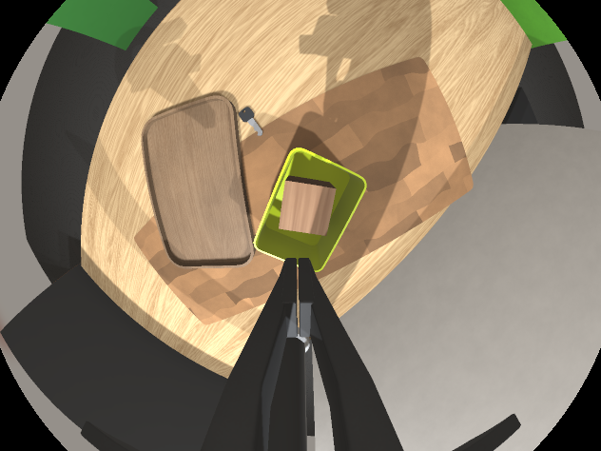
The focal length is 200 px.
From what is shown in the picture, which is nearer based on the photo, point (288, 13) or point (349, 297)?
point (288, 13)

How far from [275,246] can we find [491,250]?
60.0cm

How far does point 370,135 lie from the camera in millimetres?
243

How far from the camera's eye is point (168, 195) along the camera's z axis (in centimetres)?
27.0

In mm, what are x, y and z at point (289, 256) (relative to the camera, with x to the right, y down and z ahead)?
(-13, 37, 238)

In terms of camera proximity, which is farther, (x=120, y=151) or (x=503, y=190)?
(x=503, y=190)

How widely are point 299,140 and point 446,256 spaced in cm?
61.1

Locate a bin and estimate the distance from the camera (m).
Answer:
[339,218], 0.239 m

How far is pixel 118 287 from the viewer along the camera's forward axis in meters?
0.352

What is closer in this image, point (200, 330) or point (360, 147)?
point (360, 147)

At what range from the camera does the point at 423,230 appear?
290 mm

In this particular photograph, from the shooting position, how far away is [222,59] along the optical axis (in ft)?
0.671

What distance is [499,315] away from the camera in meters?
0.277

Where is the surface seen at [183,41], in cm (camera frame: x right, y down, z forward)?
(-18.7, -29.2, 18.5)

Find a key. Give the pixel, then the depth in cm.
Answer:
[249, 119], 23.4 cm

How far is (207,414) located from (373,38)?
84.6cm

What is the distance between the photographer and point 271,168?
261mm

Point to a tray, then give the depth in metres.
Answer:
(199, 185), 0.265 metres

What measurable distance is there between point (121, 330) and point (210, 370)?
0.923 ft

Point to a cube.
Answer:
(306,205)

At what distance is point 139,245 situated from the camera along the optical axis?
1.001ft
